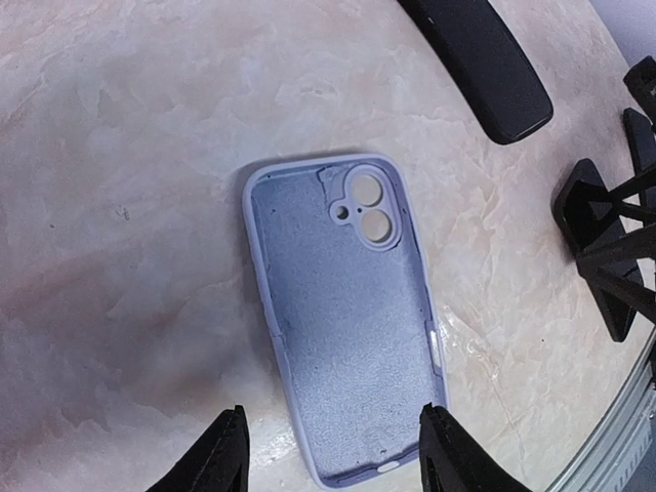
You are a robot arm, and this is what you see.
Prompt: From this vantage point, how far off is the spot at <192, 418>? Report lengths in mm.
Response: 137

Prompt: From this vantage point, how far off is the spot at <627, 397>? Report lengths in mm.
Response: 234

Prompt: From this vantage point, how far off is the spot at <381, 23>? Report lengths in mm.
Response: 189

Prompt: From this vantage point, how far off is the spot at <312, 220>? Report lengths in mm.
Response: 163

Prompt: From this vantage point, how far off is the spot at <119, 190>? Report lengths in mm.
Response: 138

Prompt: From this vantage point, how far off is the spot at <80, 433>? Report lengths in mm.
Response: 120

